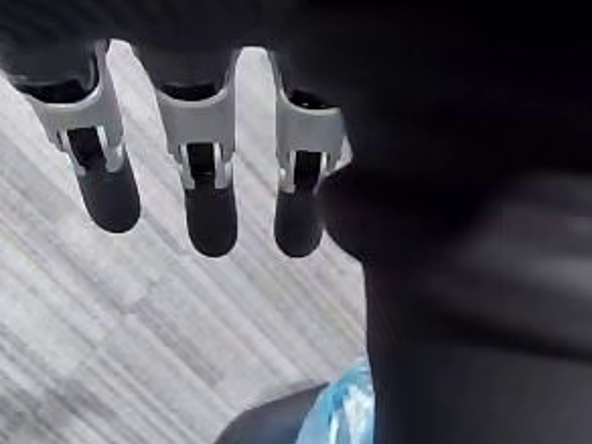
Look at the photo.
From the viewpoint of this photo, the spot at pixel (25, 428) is 527 mm away.
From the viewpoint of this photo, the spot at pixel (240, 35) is 88 mm away.
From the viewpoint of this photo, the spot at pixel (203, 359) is 625 mm away.
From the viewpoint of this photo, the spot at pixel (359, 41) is 56 mm away.
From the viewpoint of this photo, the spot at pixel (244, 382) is 640 mm away.
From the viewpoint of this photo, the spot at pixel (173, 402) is 596 mm away.
